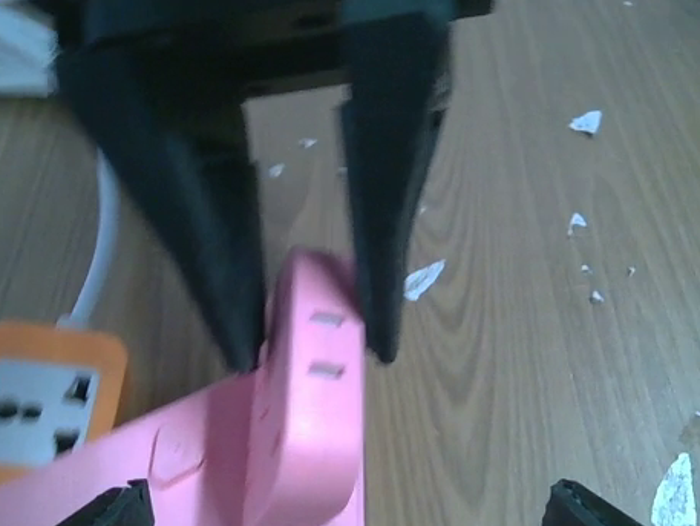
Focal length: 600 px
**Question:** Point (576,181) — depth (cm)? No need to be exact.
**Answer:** 27 cm.

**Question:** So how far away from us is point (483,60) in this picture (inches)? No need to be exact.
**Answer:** 13 in.

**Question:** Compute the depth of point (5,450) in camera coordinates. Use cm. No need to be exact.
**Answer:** 18 cm.

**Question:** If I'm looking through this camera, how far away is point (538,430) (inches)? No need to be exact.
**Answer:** 8 in.

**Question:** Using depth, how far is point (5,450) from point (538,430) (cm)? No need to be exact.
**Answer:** 17 cm.

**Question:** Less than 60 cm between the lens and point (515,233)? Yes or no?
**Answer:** Yes.

